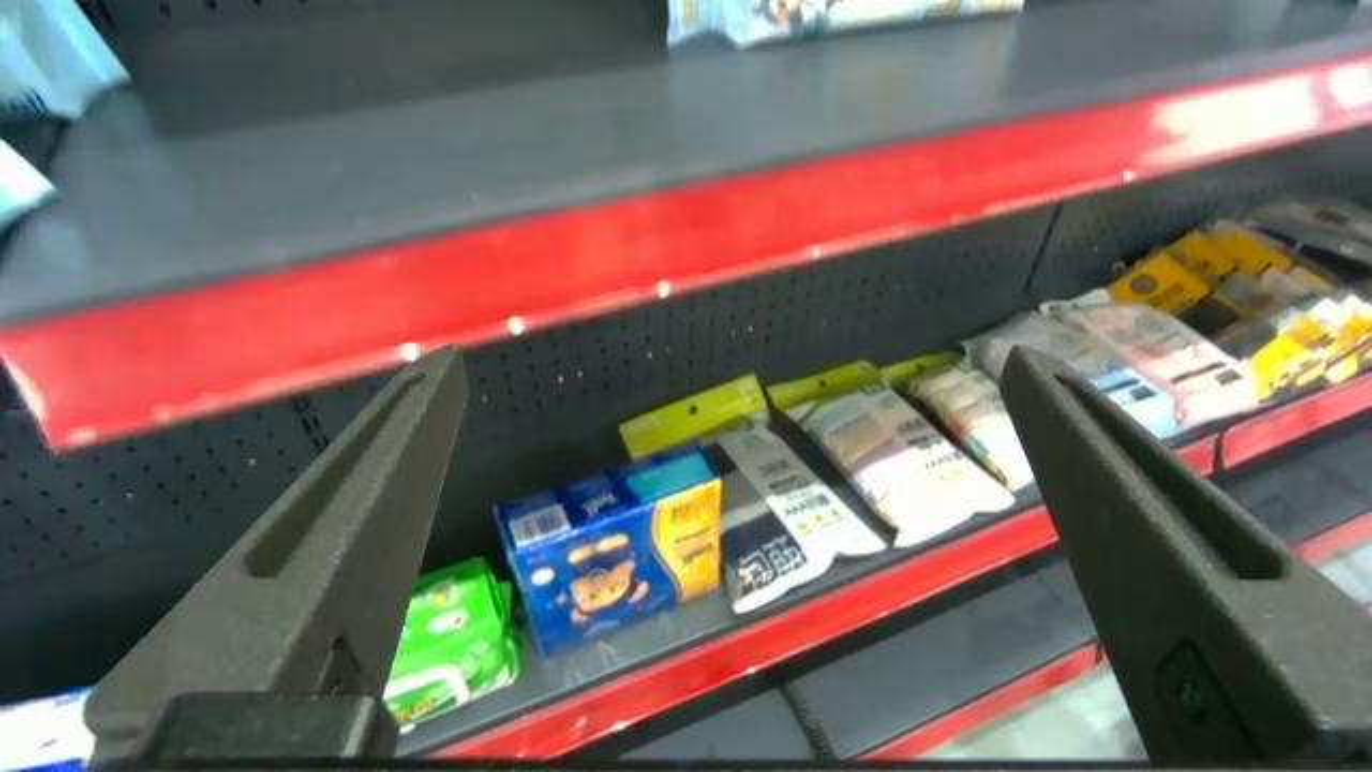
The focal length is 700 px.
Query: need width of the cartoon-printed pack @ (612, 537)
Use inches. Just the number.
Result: 6.2
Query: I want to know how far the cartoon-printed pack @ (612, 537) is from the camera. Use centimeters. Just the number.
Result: 50.5
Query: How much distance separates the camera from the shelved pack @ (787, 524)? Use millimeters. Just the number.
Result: 620
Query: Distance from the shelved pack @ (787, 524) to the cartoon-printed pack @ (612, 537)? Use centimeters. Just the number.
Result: 18.4
